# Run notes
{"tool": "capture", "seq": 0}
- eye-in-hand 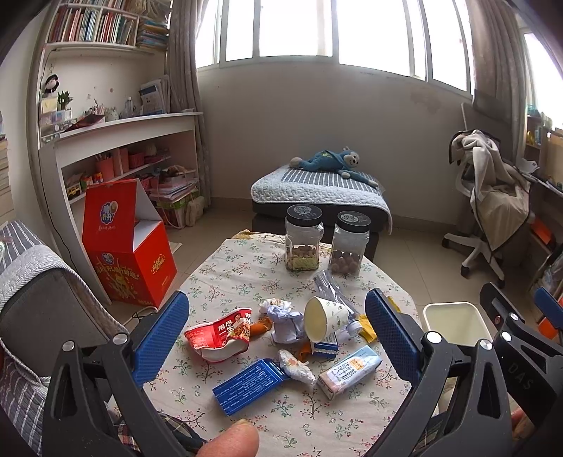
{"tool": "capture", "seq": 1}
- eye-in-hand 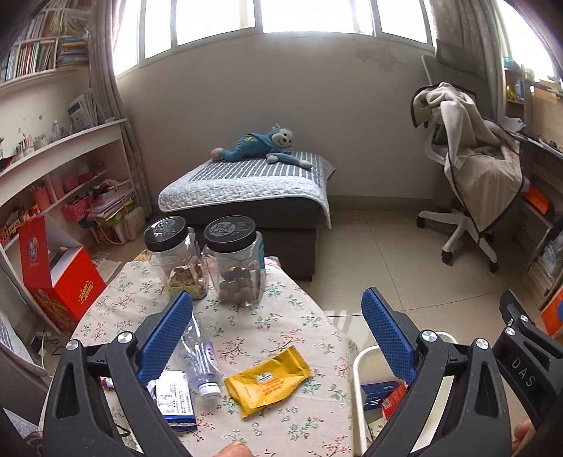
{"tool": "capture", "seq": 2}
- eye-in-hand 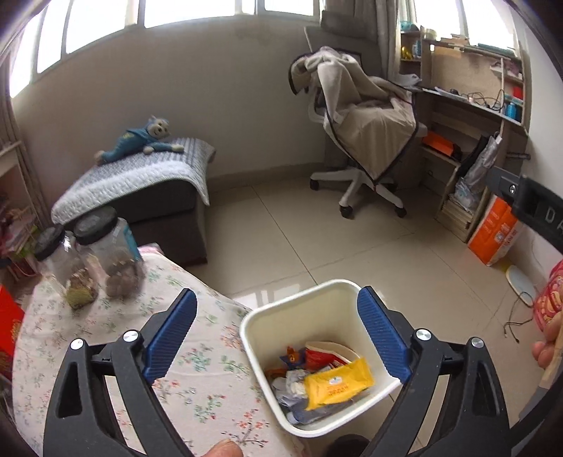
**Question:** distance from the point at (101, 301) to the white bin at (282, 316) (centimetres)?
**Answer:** 37.5

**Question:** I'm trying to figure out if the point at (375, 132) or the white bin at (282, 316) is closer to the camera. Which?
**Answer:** white bin at (282, 316)

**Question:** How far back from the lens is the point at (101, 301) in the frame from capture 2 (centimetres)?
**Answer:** 32.3

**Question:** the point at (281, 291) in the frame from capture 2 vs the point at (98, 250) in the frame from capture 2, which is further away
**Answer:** point at (281, 291) in the frame from capture 2

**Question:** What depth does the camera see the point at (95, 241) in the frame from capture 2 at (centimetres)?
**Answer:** 26.4

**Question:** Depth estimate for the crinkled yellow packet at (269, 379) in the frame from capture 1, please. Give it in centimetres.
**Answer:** 28.2

